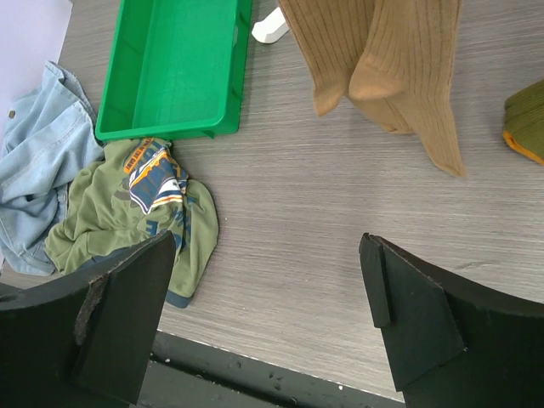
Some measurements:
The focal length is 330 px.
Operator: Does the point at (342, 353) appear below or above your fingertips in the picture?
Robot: below
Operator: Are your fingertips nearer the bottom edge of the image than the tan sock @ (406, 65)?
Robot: yes
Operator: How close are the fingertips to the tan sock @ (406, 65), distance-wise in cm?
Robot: ~16.6 cm
